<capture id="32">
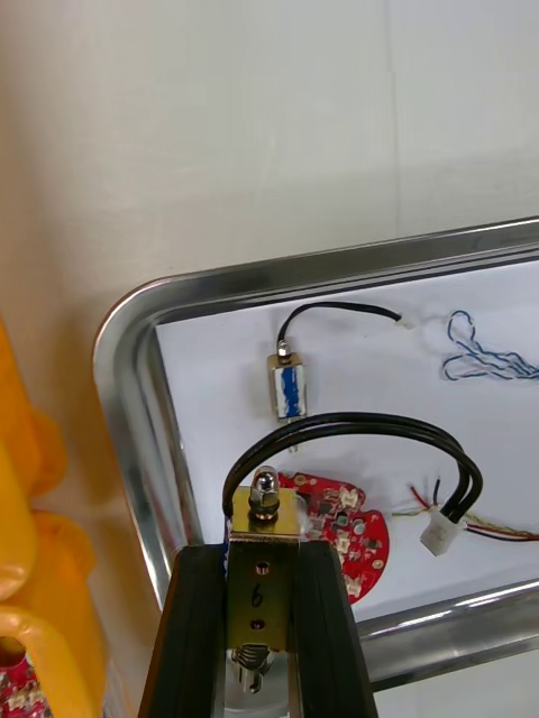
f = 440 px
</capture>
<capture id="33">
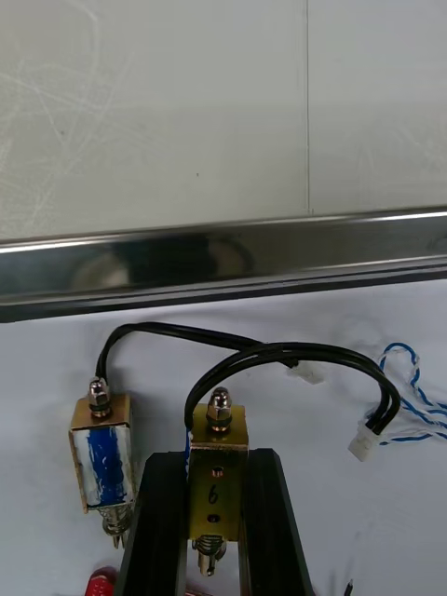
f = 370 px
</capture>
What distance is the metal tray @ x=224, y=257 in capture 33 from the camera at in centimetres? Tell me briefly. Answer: About 7.6 cm from the camera.
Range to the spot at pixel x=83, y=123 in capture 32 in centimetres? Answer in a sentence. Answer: It's roughly 18.0 cm from the lens.
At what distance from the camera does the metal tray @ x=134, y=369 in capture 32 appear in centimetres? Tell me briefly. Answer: Around 19.2 cm.
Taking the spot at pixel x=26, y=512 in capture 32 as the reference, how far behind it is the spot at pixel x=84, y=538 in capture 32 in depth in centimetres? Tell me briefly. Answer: About 7.9 cm.
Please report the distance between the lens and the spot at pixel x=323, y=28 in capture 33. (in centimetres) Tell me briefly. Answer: Looks like 9.8 cm.
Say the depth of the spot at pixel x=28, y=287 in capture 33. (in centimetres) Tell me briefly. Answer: Roughly 7.2 cm.
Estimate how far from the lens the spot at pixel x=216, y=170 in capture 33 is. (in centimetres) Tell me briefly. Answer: 10.2 cm.
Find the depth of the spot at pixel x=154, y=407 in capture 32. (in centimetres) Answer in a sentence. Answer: The camera is 20.6 cm from the spot at pixel x=154, y=407 in capture 32.
